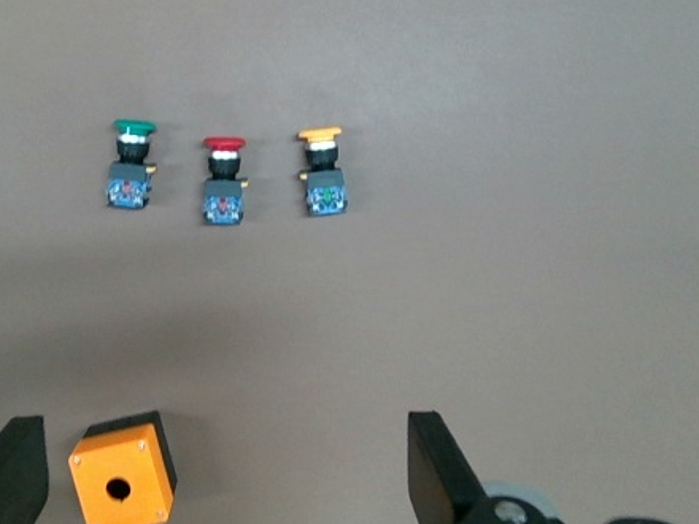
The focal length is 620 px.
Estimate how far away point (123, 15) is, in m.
0.562
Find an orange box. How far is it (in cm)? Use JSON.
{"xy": [121, 464], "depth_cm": 53.1}
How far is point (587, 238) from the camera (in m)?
0.580
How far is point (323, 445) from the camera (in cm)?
59.7
